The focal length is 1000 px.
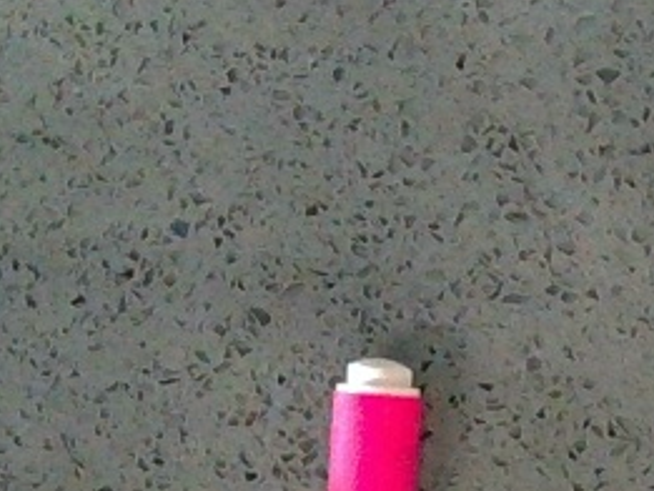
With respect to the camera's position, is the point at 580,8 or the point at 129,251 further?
the point at 129,251

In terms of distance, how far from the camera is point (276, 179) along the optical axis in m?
0.197

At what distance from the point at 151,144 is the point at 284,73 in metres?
0.030

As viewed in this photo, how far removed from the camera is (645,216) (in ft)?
0.556

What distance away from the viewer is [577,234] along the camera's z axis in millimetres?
173

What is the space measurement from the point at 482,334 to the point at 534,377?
12 mm

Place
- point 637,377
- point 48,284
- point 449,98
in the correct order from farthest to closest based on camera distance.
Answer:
point 48,284, point 449,98, point 637,377

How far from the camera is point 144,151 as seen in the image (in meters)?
0.209

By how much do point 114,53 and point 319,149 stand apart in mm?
49

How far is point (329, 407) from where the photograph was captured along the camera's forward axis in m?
0.186

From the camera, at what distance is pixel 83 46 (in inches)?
8.56

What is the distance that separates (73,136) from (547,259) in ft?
0.328

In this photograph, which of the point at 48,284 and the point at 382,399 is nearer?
the point at 382,399

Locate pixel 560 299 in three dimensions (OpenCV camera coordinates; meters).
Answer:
(0.041, 0.009, 0.173)

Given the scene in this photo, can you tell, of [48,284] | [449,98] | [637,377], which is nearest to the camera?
[637,377]

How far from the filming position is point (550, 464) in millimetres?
168

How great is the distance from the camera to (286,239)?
194 mm

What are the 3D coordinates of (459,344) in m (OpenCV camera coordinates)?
(0.024, 0.018, 0.178)

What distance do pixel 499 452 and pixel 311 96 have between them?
7.6 centimetres

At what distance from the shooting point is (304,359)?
0.620 feet

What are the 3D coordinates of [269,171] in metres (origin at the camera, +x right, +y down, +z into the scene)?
(-0.010, -0.014, 0.198)

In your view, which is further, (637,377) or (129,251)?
(129,251)
